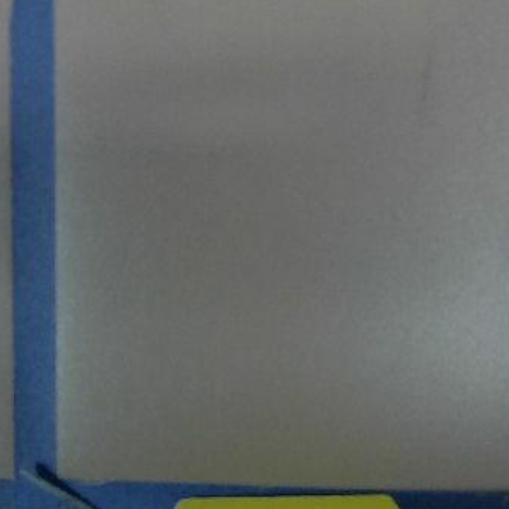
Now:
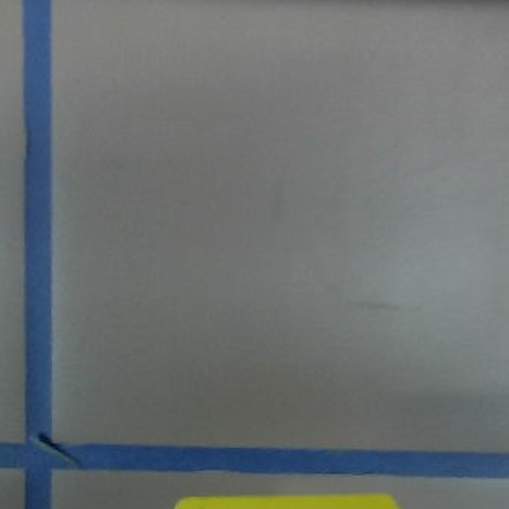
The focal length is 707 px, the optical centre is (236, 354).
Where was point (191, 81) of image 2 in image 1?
out of view
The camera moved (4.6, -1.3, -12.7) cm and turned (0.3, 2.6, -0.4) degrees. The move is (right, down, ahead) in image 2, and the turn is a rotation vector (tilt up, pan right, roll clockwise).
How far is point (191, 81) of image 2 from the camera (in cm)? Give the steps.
Same point in image 1: out of view, so can't triangulate
Depth by eye ≈ 27.7 cm
